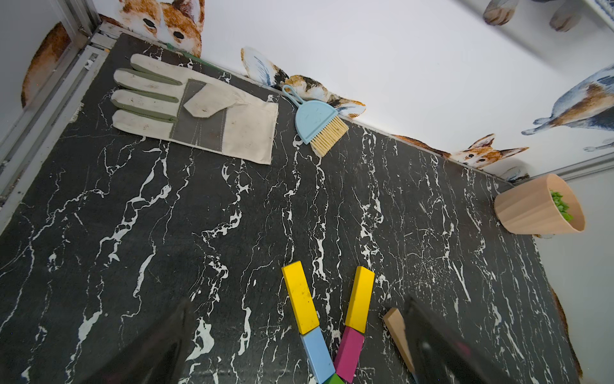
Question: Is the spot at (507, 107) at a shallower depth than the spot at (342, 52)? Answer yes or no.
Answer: No

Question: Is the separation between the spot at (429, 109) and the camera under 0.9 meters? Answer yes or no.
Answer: Yes

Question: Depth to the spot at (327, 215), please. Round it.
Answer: 0.39 meters

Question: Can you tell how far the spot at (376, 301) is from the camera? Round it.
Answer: 0.38 meters

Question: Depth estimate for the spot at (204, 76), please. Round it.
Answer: 0.38 meters

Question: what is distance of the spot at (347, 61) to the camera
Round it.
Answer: 0.41 meters

